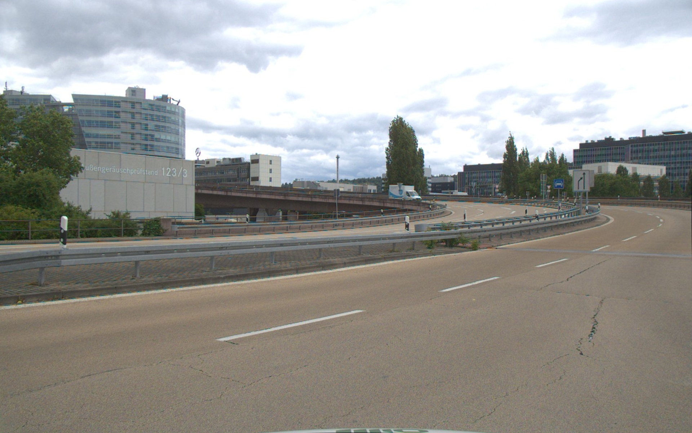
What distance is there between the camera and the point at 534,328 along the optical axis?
8143mm

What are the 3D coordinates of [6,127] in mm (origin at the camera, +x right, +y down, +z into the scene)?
(-34093, -8027, 57513)

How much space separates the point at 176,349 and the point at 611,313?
6.96m

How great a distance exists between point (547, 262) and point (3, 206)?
30.3 meters

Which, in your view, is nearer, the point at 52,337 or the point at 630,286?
the point at 52,337

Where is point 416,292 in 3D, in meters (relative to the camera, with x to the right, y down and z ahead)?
(1.28, 1.51, 11.59)

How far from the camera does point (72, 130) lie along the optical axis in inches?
2388

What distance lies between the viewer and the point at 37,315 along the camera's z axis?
8159mm

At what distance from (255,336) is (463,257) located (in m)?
13.1

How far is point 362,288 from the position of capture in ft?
39.5

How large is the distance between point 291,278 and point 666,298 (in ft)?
25.4

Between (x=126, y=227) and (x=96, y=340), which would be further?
(x=126, y=227)

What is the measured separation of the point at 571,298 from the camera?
36.2 ft

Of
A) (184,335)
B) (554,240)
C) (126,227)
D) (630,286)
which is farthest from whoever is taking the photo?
(126,227)

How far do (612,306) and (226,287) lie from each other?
7209 mm

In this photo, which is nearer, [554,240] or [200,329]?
[200,329]

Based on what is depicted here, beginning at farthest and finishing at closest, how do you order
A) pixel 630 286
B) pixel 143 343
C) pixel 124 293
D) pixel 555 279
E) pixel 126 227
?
pixel 126 227
pixel 555 279
pixel 630 286
pixel 124 293
pixel 143 343

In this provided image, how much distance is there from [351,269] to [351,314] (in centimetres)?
668

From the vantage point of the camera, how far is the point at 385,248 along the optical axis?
69.3ft

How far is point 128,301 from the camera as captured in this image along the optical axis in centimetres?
977

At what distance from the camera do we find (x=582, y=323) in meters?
8.59

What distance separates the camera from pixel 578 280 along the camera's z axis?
44.7ft

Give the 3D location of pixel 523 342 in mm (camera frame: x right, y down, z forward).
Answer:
(2131, 1523, 7206)
